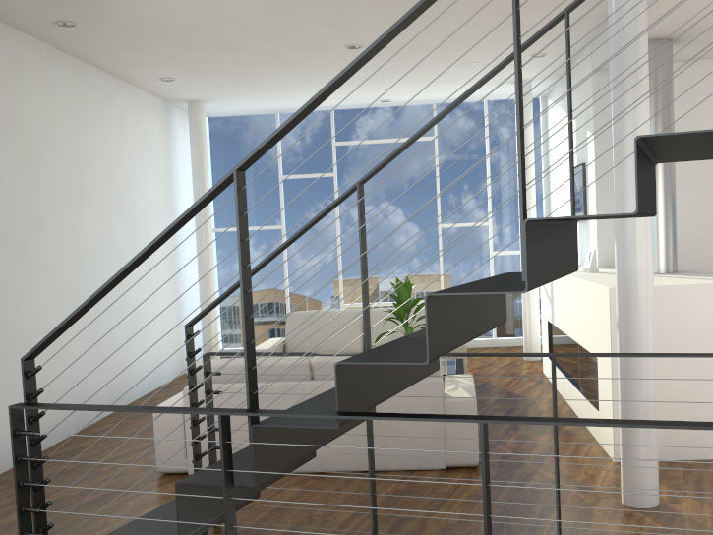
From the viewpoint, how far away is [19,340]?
4819 mm

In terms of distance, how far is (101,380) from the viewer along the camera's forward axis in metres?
5.93

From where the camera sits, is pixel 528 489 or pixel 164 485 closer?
pixel 528 489

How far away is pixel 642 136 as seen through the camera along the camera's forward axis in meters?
1.89

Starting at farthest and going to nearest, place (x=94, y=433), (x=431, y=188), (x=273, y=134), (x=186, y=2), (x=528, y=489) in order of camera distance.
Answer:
(x=431, y=188) > (x=94, y=433) > (x=186, y=2) > (x=528, y=489) > (x=273, y=134)

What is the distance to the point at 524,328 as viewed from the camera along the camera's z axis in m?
7.56

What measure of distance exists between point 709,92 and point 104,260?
13.9 ft

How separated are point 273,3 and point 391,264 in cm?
427

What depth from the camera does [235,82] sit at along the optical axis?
693cm

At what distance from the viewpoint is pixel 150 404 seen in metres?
6.34

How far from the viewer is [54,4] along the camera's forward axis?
179 inches

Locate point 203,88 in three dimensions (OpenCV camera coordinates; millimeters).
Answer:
(-1239, -1448, 7129)

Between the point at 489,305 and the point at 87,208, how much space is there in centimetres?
387

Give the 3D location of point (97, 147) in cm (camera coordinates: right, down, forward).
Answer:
(-179, -83, 610)

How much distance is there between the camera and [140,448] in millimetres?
4948

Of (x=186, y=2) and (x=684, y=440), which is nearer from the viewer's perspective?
(x=684, y=440)

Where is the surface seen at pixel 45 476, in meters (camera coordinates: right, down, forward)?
(-1.59, 1.07, 4.44)

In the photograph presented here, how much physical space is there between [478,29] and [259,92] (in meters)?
2.53

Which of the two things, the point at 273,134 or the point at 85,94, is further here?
the point at 85,94

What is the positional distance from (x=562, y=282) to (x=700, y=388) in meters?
1.66

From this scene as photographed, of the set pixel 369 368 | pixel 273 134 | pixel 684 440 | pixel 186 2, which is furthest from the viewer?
pixel 186 2

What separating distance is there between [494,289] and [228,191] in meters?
6.92

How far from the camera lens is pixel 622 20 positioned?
11.2 ft
